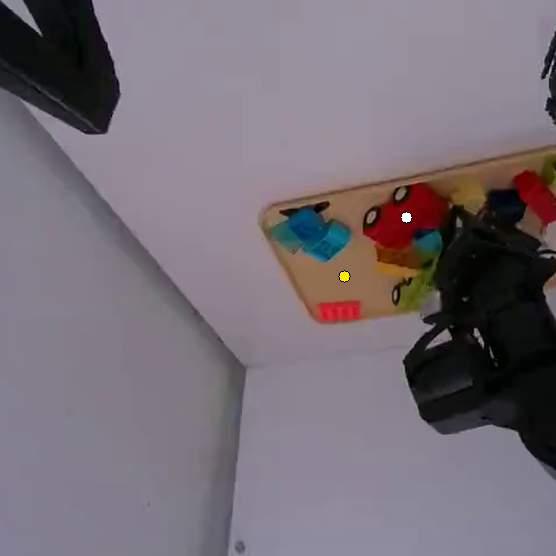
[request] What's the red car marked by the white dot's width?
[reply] About 0.052 m
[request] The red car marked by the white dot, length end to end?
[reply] About 0.093 m
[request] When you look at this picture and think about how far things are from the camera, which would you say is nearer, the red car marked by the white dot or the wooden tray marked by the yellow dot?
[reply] The red car
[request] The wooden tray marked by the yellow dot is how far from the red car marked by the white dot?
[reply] About 0.163 m
